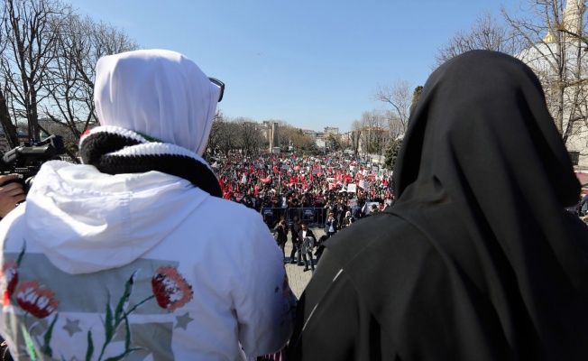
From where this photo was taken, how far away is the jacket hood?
0.672 metres
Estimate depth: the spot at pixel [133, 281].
0.701 metres
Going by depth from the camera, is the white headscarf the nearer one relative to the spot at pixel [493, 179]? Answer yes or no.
no
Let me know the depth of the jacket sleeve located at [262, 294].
0.747 metres
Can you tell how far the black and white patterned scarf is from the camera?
0.736 metres
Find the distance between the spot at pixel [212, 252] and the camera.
0.705 metres
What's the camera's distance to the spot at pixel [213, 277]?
0.706 metres
